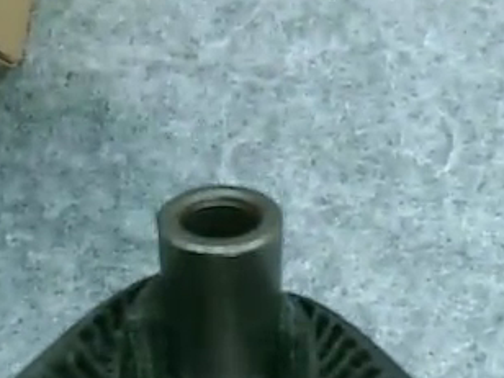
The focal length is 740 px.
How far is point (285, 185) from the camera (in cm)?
17.3
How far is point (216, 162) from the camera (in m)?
0.175
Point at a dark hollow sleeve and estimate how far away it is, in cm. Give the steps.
Pixel: (220, 282)
Opposite edges: (164, 309), (282, 307)
Size in the image = √((282 − 164)² + (309 − 307)²) = 118 px
Actual size ≈ 1.8 cm
Distance = focal length × actual size / size in the image = 740 × 1.8 / 118 = 11.3 cm
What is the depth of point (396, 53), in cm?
17.6
